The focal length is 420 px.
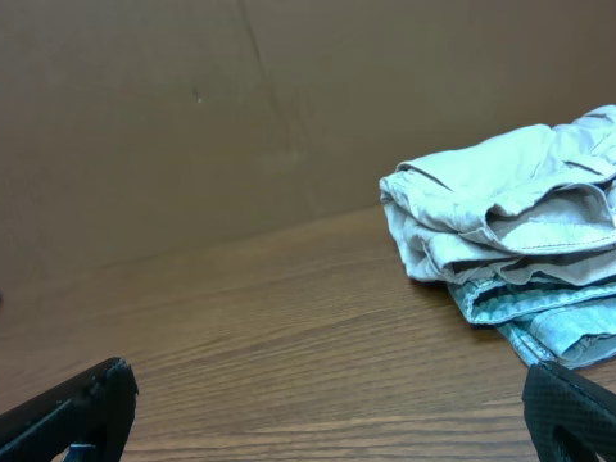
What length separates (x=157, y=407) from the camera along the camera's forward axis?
382 millimetres

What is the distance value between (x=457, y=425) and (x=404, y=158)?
392 millimetres

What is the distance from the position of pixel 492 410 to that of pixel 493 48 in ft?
1.416

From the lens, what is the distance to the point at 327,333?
0.401 metres

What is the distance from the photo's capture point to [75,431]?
0.076m

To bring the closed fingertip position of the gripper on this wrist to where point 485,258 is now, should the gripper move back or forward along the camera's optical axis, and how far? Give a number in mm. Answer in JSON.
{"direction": "forward", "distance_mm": 212}

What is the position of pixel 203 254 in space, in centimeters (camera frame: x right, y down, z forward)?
(-16.2, 3.7, 66.1)

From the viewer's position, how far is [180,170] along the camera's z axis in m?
0.631

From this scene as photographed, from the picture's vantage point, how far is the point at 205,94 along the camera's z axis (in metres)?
0.568

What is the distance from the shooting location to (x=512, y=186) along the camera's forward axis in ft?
1.267

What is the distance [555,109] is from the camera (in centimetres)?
53.2

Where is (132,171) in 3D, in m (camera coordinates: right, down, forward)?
(-0.263, -0.090, 0.639)

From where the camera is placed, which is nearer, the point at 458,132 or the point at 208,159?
the point at 458,132

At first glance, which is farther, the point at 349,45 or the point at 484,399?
the point at 349,45

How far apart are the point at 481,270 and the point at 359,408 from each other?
14.2 centimetres

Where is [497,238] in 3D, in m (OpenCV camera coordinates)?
(0.144, 0.005, 0.308)

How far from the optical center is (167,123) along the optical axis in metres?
0.595

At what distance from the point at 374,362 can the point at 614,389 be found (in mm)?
169

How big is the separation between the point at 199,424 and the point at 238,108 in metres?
0.397

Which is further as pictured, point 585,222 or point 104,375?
point 585,222

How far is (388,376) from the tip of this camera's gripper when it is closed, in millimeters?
255

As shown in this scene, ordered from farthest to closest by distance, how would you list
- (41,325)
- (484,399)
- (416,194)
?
(41,325), (416,194), (484,399)

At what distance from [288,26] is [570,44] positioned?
350mm

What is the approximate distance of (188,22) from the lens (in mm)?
524

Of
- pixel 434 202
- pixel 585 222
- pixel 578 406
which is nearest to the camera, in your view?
pixel 578 406

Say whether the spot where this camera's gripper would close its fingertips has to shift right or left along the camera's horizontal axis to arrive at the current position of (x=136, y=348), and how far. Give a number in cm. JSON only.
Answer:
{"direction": "left", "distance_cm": 19.8}

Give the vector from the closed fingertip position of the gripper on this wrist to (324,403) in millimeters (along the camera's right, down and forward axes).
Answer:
(8, 101, 231)
